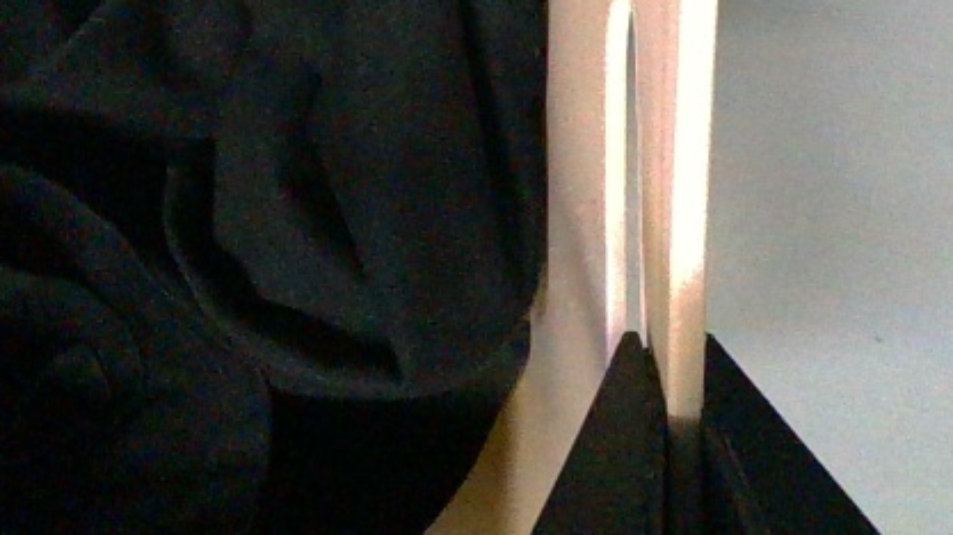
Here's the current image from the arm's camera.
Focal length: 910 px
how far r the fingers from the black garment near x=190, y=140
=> 17.1 cm
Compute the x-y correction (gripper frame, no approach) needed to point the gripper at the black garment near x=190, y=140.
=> 10.5 cm left, 4.4 cm down
